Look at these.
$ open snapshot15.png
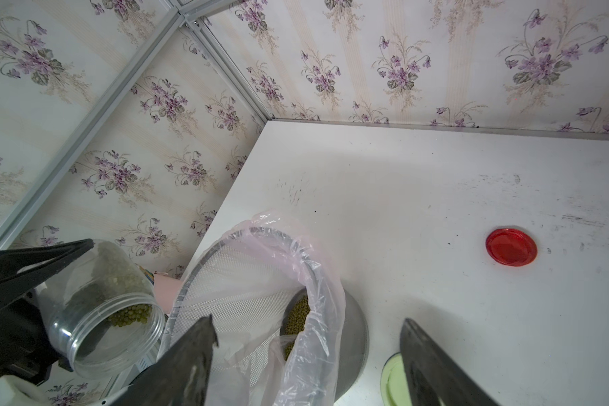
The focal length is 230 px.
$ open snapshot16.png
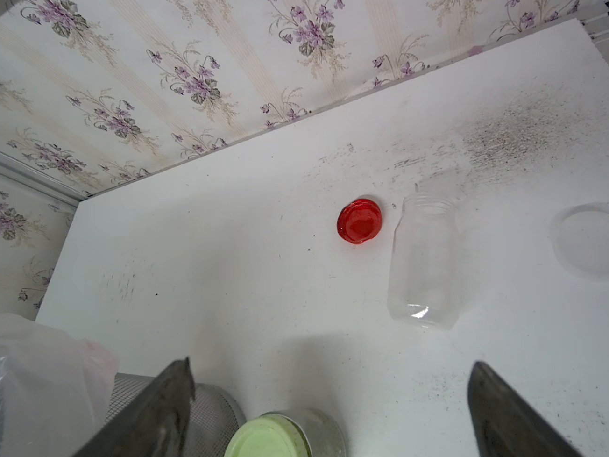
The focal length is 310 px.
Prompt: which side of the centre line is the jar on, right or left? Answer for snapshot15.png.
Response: left

